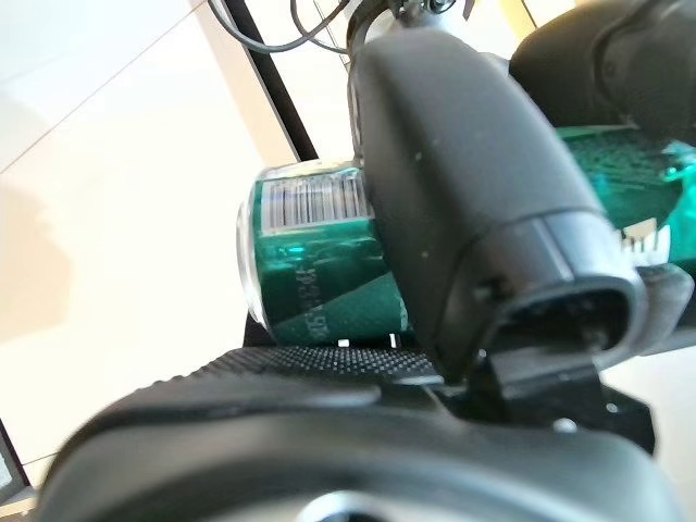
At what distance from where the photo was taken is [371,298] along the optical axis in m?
0.079

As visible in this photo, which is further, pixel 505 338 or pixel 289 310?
pixel 289 310

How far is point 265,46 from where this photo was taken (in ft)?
1.076

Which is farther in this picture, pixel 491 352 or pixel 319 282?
pixel 319 282

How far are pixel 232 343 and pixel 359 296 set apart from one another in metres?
0.339

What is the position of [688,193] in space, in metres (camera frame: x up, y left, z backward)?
(0.015, -0.083, -0.079)

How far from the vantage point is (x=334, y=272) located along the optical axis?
78 mm

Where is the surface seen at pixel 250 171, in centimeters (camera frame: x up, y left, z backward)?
(9.1, 10.0, -35.6)

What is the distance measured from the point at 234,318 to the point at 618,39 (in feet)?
1.223

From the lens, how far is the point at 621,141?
0.284 feet

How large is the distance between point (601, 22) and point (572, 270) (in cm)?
9.8

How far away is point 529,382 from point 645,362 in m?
0.363

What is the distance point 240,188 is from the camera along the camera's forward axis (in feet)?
1.182

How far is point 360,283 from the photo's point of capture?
78mm

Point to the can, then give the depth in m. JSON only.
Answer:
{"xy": [317, 262], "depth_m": 0.078}

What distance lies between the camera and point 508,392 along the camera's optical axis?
4.9 centimetres

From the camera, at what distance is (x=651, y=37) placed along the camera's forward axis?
0.257ft
